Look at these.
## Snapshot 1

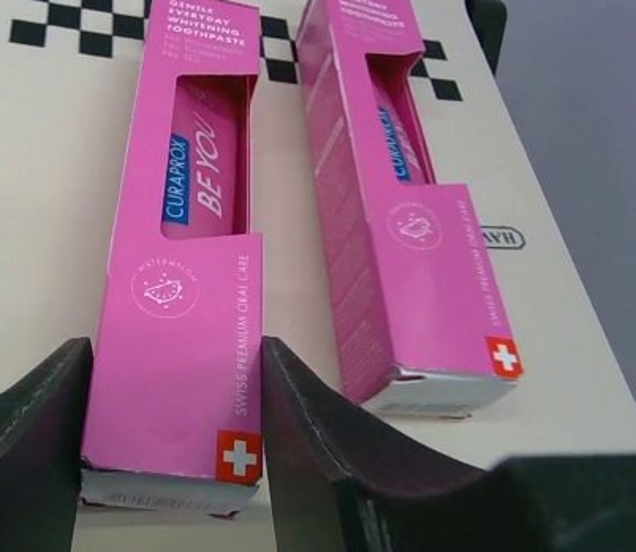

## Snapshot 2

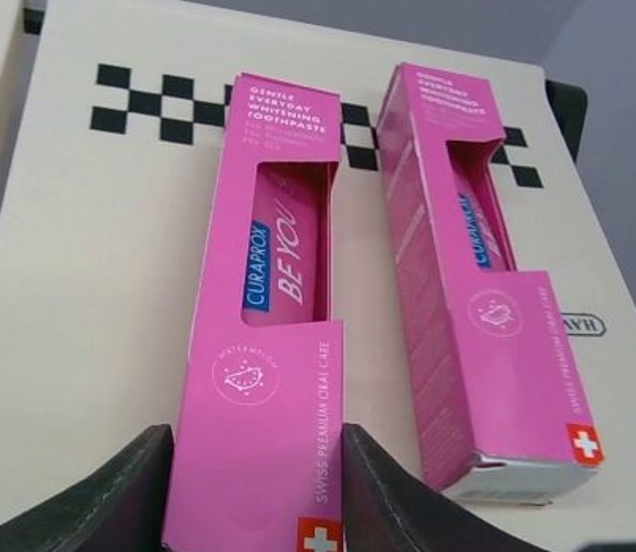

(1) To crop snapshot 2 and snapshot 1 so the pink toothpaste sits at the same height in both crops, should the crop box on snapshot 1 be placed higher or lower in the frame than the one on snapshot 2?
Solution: higher
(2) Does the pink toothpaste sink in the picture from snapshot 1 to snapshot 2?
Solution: yes
